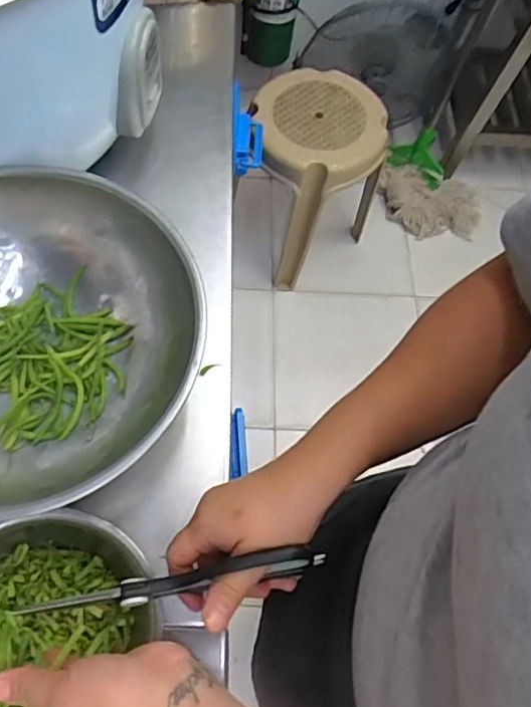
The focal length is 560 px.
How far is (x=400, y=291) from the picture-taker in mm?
1654

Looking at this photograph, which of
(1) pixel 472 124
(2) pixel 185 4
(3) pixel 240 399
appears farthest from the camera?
(1) pixel 472 124

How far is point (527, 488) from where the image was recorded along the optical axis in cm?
23.3

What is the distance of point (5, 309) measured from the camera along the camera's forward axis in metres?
0.552

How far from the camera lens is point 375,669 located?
0.312 meters

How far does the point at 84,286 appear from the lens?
552mm

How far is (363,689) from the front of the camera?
318 millimetres

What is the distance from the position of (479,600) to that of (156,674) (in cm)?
18.3

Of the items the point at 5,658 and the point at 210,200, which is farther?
the point at 210,200

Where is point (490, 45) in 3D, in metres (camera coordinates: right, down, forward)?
(0.613, -0.859, 1.611)

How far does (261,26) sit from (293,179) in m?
0.560

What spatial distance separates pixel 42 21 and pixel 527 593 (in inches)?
21.69

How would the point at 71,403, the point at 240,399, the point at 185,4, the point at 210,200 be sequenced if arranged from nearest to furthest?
the point at 71,403 → the point at 210,200 → the point at 185,4 → the point at 240,399

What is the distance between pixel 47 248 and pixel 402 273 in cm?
129.9

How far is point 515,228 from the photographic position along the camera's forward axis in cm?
37.2

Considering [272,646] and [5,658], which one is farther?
[272,646]

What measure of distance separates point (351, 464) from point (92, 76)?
47.9cm

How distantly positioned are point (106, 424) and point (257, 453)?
918mm

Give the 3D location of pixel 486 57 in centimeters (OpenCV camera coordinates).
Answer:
(61.3, -84.1, 163.9)

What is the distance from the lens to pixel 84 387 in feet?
1.739

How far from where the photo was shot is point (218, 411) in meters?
0.577

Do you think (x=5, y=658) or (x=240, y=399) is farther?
(x=240, y=399)

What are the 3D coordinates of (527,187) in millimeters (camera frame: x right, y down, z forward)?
(768, -500, 1755)
